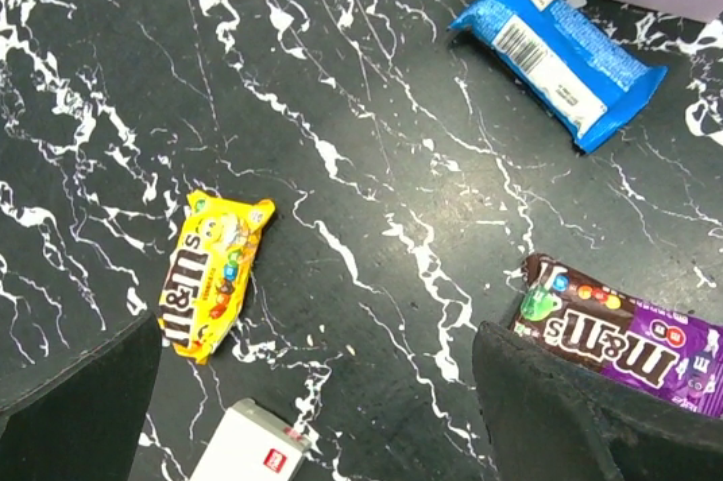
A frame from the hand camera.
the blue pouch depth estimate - 31.6 cm
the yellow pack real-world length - 11.1 cm
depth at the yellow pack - 35.9 cm
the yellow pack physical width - 5.3 cm
